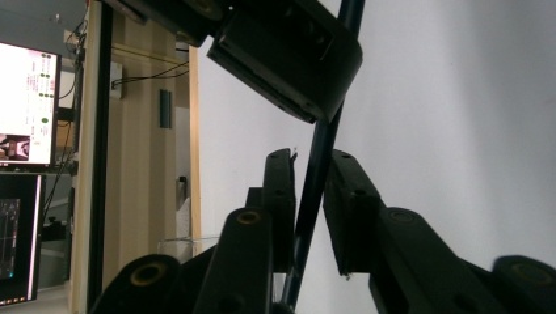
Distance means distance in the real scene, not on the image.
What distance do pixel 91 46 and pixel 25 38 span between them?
3.182 feet

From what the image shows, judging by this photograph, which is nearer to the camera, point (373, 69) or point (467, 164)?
point (467, 164)

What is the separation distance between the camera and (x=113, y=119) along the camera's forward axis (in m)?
1.354

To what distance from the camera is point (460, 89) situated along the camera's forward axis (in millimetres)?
165

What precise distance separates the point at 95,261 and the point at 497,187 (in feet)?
3.575

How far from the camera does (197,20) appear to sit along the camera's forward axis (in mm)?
83

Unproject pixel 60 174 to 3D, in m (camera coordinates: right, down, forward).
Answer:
(-1.231, 0.100, 1.598)

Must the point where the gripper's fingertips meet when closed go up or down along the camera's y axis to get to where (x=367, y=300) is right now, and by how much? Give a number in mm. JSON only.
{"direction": "down", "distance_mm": 99}

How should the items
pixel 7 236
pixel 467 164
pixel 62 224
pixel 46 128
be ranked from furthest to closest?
pixel 62 224, pixel 46 128, pixel 7 236, pixel 467 164

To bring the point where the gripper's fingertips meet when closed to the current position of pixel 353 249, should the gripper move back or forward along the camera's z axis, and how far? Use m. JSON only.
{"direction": "back", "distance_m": 0.039}

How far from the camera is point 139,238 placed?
1317 millimetres

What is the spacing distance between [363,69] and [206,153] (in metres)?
0.304

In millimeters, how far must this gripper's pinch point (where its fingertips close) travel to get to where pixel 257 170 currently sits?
223

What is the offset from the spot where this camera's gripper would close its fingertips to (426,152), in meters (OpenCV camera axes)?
(0.084, -0.010, 0.066)

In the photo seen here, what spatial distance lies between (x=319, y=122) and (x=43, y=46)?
2.229 metres

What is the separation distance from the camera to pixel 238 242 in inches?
2.41

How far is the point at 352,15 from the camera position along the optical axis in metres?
0.086

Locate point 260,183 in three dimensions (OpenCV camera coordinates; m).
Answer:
(-0.021, 0.031, 0.328)

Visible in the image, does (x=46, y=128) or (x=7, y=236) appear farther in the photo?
(x=46, y=128)

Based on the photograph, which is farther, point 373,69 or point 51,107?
point 51,107

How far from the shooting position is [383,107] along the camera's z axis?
20.6 cm

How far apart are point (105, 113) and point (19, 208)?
0.855 metres

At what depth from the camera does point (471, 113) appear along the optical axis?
161 mm

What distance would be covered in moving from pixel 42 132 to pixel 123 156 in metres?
0.568

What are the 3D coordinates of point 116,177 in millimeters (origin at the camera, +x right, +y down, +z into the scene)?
(-751, 93, 1309)

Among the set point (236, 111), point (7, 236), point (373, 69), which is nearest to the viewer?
point (373, 69)

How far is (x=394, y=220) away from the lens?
6.6 cm
